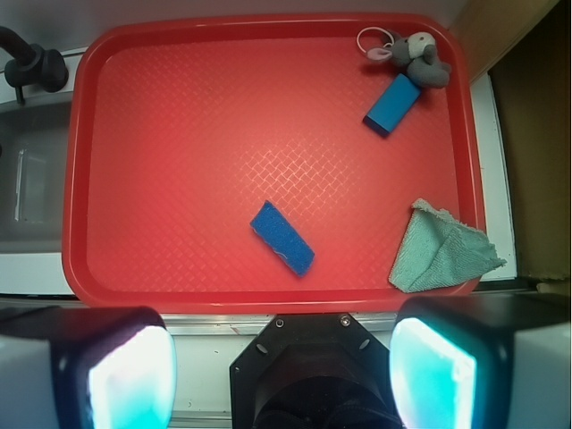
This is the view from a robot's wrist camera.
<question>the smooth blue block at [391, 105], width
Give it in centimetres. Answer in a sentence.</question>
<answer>The breadth of the smooth blue block at [391, 105] is about 3.3 centimetres.</answer>
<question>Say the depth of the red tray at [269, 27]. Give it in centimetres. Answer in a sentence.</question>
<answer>The z-distance from the camera to the red tray at [269, 27] is 31.8 centimetres.</answer>
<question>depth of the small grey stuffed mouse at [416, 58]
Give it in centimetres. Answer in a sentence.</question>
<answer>The small grey stuffed mouse at [416, 58] appears at a camera distance of 30.1 centimetres.</answer>
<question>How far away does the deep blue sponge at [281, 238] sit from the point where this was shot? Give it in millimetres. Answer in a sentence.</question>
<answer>The distance between the lens and the deep blue sponge at [281, 238] is 294 millimetres.</answer>
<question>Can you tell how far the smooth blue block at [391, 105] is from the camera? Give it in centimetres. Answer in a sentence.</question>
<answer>Measured from the camera, the smooth blue block at [391, 105] is 31.0 centimetres away.</answer>
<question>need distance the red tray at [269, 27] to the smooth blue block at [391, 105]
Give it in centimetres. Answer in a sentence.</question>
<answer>The distance from the red tray at [269, 27] to the smooth blue block at [391, 105] is 16.0 centimetres.</answer>
